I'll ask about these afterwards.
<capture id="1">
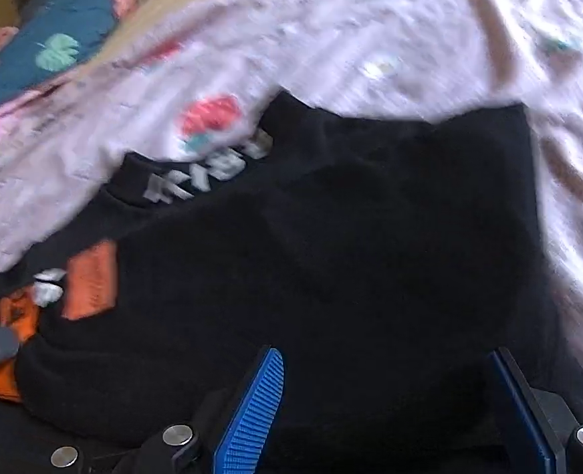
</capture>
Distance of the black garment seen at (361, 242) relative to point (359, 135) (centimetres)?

around 7.7 cm

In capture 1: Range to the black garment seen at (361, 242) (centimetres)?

around 17.7 cm

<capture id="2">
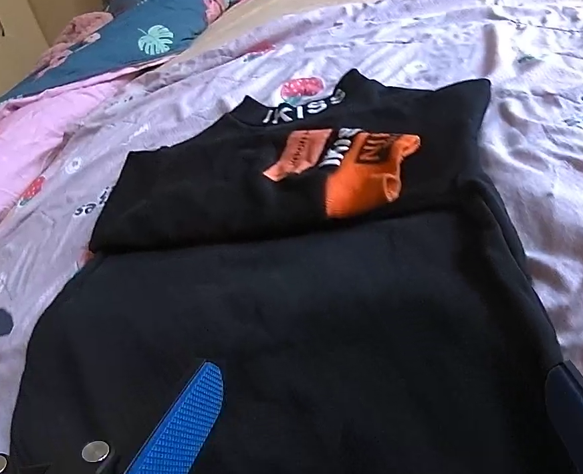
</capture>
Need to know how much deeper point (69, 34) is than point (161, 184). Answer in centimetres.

around 90.9 cm

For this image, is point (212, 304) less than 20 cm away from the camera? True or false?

false

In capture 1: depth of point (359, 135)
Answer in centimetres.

around 22.5 cm

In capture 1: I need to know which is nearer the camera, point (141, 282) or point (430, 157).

point (430, 157)

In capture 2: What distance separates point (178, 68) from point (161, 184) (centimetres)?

around 44.7 cm

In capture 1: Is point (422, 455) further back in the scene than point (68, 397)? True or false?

false

